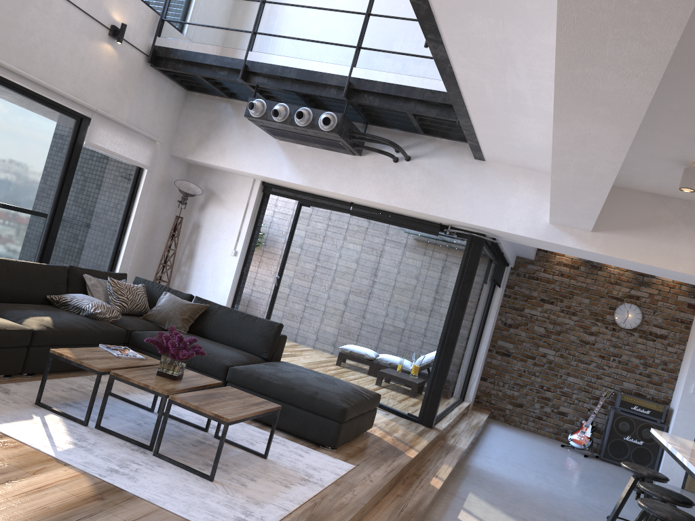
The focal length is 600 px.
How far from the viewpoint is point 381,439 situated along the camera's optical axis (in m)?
5.11

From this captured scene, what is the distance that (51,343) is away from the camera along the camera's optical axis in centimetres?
425

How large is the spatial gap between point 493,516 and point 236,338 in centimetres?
260

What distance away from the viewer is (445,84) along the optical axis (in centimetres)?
398

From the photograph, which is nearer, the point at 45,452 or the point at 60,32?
the point at 45,452

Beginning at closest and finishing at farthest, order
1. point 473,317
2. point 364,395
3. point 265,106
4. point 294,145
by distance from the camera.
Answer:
point 364,395 → point 265,106 → point 294,145 → point 473,317

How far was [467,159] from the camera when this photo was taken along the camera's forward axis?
5744mm

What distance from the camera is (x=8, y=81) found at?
4827 mm

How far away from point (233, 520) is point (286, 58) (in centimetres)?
545

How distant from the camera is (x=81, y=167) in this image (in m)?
5.78

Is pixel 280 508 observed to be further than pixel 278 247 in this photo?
No

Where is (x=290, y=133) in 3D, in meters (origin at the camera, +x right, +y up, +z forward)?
(-0.56, 1.33, 5.91)

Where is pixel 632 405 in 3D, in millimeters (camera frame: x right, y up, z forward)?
(3811, -1816, 8055)

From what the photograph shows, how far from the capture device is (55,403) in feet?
12.3

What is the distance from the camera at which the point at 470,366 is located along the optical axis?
27.8 ft

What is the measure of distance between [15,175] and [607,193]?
469cm

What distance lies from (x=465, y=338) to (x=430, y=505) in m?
3.06

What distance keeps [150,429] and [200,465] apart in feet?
1.77

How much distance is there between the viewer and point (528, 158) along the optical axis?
5.21m

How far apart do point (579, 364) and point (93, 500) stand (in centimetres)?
741

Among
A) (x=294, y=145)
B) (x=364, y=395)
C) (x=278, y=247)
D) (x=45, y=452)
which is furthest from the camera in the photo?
(x=278, y=247)

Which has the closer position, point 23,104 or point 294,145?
point 23,104

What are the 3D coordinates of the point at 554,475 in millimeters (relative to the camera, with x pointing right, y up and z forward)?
(2220, -2208, 6444)
